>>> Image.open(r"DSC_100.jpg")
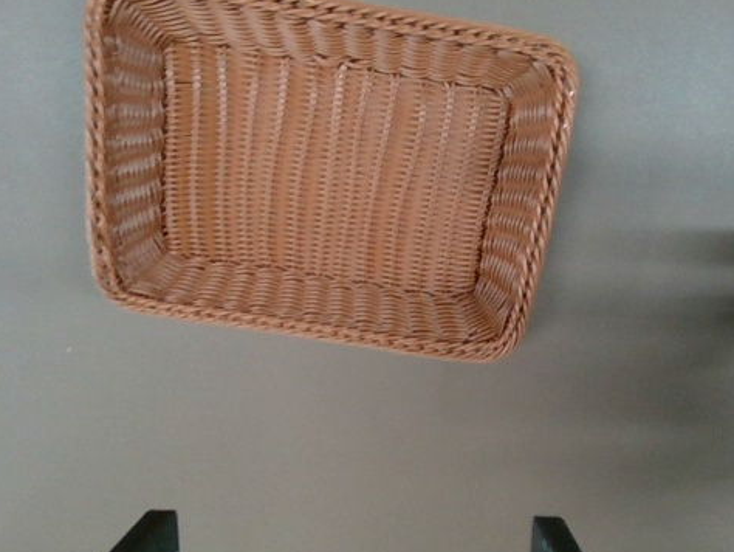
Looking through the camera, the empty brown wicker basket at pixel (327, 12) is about 407 mm away.
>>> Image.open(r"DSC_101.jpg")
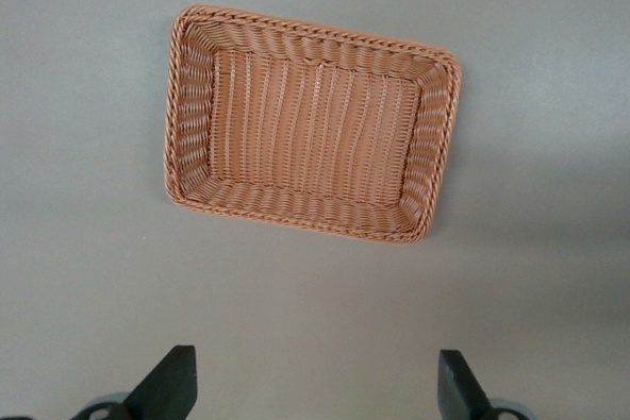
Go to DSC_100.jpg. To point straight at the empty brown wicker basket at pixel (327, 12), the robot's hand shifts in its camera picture up.
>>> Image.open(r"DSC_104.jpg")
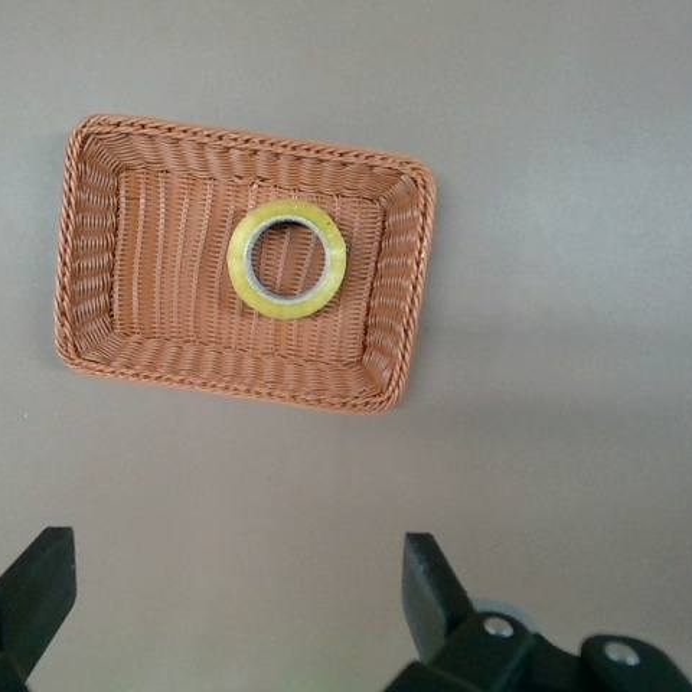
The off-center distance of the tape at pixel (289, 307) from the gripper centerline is 23 mm to the right.
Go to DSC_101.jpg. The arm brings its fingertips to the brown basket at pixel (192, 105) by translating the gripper 183 mm to the left, 170 mm up and 372 mm forward.
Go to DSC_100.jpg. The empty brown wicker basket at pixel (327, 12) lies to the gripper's left.
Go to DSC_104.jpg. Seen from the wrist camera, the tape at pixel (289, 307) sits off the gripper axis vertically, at 72 mm up.
